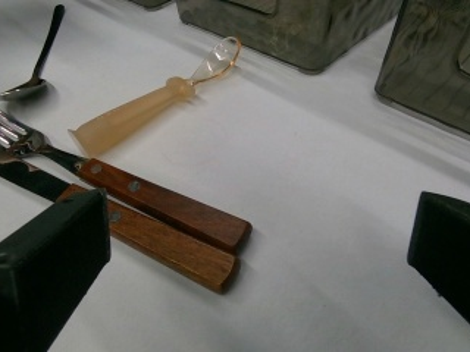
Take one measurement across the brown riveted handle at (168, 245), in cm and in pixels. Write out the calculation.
True span ≈ 1.4 cm
Opposite edges: (161, 262), (175, 230)
Apparent span = √((175 - 161)² + (262 - 230)²) = 35 px
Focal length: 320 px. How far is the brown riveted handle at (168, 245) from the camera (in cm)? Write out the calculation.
Depth = focal length · true span / apparent span = 320 · 1.4 / 35 = 12.8 cm
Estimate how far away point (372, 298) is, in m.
0.121
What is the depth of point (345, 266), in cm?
13.0
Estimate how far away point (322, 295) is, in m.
0.124
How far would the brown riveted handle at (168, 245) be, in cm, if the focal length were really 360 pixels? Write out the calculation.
Depth = focal length · true span / apparent span = 360 · 1.4 / 35 = 14.4 cm
